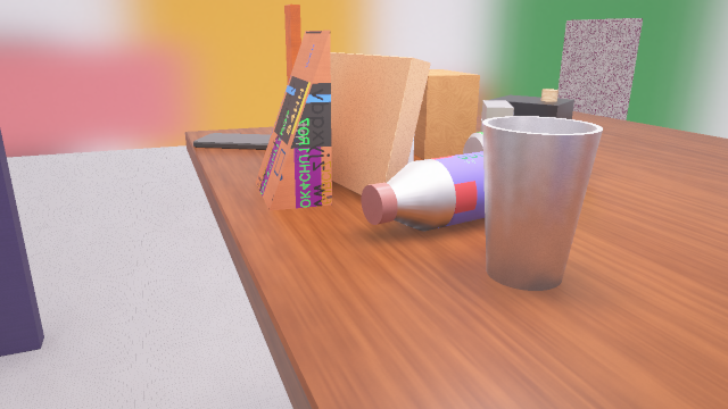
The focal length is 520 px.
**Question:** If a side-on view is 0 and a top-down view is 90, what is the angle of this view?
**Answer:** 18 degrees

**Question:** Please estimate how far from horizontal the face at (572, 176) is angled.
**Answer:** 84 degrees

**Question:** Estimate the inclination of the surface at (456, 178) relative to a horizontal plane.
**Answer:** 52 degrees

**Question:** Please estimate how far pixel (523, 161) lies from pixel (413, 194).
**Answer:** 10.8 centimetres

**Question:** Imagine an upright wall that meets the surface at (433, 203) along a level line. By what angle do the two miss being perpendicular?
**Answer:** 87 degrees

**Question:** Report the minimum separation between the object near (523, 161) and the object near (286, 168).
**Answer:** 16.0 centimetres

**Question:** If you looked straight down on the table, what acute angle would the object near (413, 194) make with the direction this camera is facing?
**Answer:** 58 degrees

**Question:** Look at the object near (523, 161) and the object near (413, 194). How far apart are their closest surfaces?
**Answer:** 4.5 centimetres

